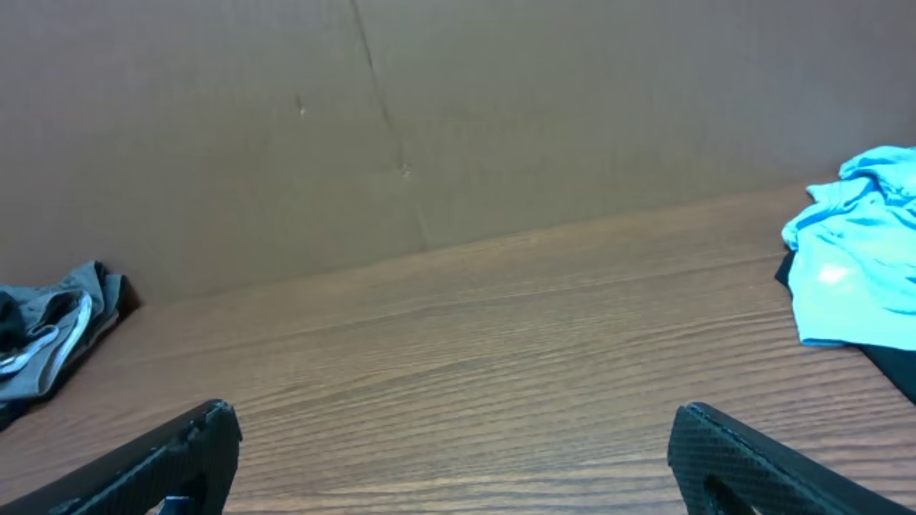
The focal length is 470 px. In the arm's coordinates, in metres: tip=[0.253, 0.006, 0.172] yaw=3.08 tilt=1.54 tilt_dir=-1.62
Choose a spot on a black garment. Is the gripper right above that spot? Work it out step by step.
Black garment: pixel (895, 362)
Where the gripper would land: below the picture
Gap right in the picture ≈ 0.253 m
Gap up in the picture ≈ 0.173 m
Picture right, in the arm's axes = (cos(yaw), sin(yaw)) = (cos(3.08), sin(3.08)) = (-0.998, 0.062)
Picture up, in the arm's axes = (-sin(yaw), cos(yaw)) = (-0.062, -0.998)
Move = gap right × picture right + gap up × picture up = 0.253 × (-0.998, 0.062) + 0.173 × (-0.062, -0.998) = (-0.263, -0.157) m
Target = tip + move = (0.253, 0.006) + (-0.263, -0.157) = (-0.010, -0.151) m
Length of the move = √((-0.263)² + (-0.157)²) = 0.306 m
Lined up (within 0.02 m)? 0.306 ≥ 0.02, so no
